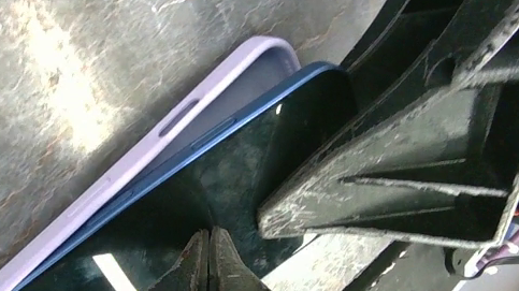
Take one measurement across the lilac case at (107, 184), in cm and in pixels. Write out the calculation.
Actual size ≈ 12.9 cm
Endpoints: (3, 266), (287, 43)
Size in the image = √((287 - 3)² + (266 - 43)²) = 361 px
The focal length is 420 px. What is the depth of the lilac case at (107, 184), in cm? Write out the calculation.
Depth = focal length · actual size / size in the image = 420 · 12.9 / 361 = 15.0 cm
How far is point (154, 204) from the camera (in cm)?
13.7
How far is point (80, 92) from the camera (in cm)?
13.2
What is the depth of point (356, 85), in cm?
15.4
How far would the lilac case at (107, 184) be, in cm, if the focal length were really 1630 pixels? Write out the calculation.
Depth = focal length · actual size / size in the image = 1630 · 12.9 / 361 = 58.2 cm
